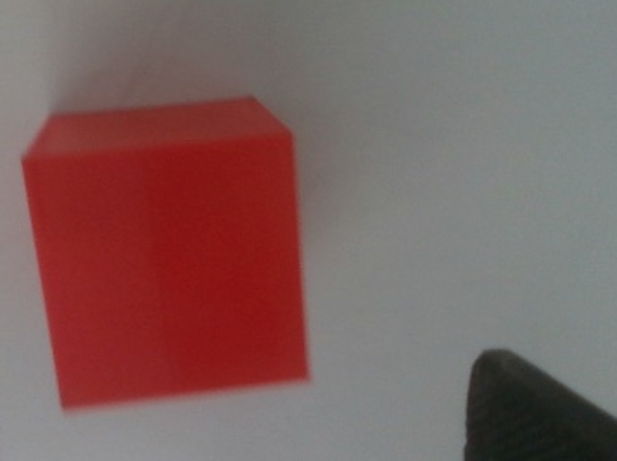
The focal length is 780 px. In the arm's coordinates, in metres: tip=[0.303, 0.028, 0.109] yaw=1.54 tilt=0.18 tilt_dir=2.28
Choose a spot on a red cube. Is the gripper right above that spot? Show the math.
Red cube: pixel (165, 254)
Going straight down, the gripper lands at: (213, 360)
Offset right in the image ~ -0.008 m
Offset up in the image ~ 0.021 m
Image right, in the arm's axes = (cos(yaw), sin(yaw)) = (cos(1.54), sin(1.54)) = (0.031, 1.000)
Image up, in the arm's axes = (-sin(yaw), cos(yaw)) = (-1.000, 0.031)
Move = offset right * image right + offset up * image up = -0.008 * (0.031, 1.000) + 0.021 * (-1.000, 0.031) = (-0.021, -0.007) m
Goal = tip + move = (0.303, 0.028) + (-0.021, -0.007) = (0.282, 0.021) m
Distance to move = sqrt((-0.021)**2 + (-0.007)**2) = 0.022 m
Lined up (within 0.02 m)? 0.022 >= 0.02, so no
